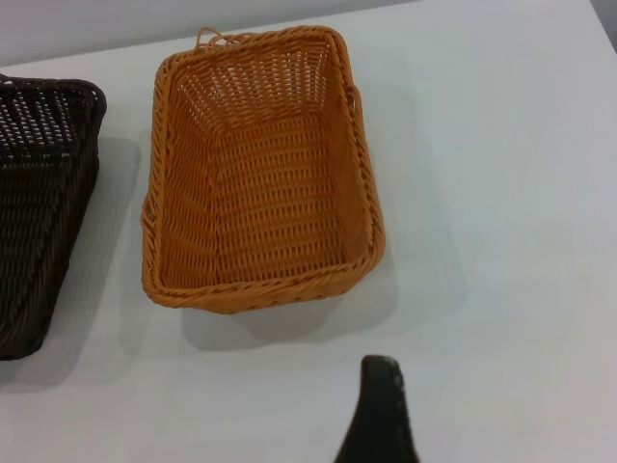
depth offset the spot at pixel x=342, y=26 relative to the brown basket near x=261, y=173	0.108 m.
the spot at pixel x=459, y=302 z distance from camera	0.509 m.
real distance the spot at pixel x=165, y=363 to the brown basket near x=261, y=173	0.214 m.
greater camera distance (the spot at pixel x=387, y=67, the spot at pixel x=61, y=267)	The spot at pixel x=387, y=67.
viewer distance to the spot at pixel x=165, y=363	0.515 m.
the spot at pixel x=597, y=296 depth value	0.495 m.
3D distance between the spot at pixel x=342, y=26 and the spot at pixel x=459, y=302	0.384 m.
